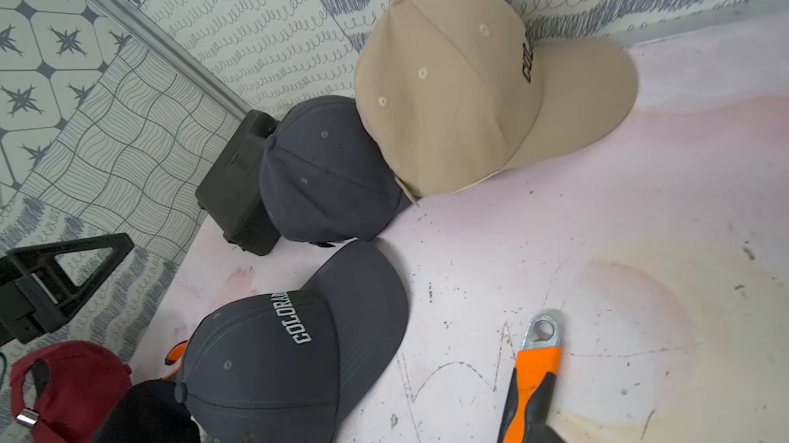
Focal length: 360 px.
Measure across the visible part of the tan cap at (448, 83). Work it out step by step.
True size ≈ 24.2 cm
Endpoints: (359, 113), (584, 38)
Size in pixels = √((584 − 359)² + (113 − 38)²) = 237 px
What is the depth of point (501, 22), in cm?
30.0
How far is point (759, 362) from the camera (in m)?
0.199
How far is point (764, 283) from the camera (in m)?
0.212
